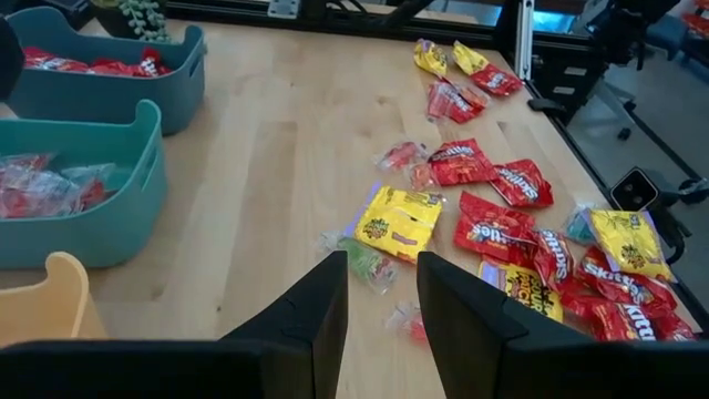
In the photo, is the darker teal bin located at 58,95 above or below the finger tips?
above

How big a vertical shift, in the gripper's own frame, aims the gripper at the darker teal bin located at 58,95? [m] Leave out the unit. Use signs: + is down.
-0.035

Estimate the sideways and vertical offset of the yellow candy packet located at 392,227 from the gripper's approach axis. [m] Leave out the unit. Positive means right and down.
(0.022, 0.083)

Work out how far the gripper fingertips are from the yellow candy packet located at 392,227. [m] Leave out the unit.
0.231

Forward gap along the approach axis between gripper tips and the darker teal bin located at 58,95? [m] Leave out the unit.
0.268

